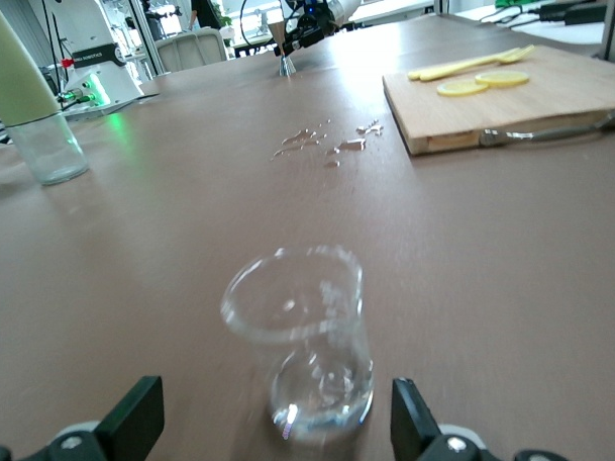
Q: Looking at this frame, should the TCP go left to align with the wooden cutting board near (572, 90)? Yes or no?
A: no
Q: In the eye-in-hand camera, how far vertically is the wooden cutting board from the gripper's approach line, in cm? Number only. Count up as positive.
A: +18.5
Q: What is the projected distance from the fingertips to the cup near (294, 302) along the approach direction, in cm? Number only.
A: 6.0
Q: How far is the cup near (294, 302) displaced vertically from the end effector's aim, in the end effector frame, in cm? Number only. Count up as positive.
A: +2.0
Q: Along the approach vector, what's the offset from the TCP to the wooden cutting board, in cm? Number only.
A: 23.9
